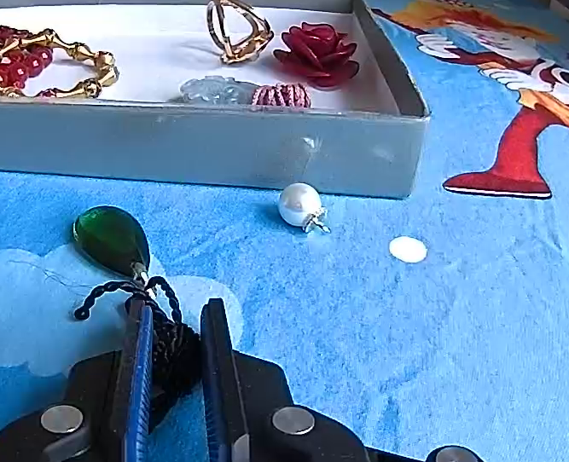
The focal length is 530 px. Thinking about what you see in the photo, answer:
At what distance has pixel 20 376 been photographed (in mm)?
115

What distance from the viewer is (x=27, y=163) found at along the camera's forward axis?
176 millimetres

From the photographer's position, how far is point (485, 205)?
0.630 ft

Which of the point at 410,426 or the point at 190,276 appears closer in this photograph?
the point at 410,426

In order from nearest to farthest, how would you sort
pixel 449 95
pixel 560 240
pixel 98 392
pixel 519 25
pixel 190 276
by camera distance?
pixel 98 392, pixel 190 276, pixel 560 240, pixel 449 95, pixel 519 25

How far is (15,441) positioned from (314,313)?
0.300 feet

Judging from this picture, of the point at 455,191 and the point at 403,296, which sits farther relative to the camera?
the point at 455,191

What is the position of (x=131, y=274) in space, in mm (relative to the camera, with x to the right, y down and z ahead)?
(-43, 13, 146)

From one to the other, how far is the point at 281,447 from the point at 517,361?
9.0 cm

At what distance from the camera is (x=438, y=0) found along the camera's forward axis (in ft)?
1.524

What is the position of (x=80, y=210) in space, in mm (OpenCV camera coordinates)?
(-68, -6, 167)

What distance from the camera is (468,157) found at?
0.219 meters

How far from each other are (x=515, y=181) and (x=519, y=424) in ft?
0.386

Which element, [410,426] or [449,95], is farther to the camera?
[449,95]

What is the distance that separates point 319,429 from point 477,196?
144 millimetres

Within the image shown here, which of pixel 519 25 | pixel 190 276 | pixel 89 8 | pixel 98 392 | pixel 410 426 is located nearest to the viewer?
pixel 98 392

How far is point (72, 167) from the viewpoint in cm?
17.8

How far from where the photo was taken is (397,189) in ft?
0.607

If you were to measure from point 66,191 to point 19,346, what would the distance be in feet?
0.231

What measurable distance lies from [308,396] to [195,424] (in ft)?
0.090

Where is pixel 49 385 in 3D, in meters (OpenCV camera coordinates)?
(-0.055, 0.039, 0.114)

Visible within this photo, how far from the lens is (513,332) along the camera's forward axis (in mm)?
143

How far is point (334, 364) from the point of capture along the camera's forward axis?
0.428ft
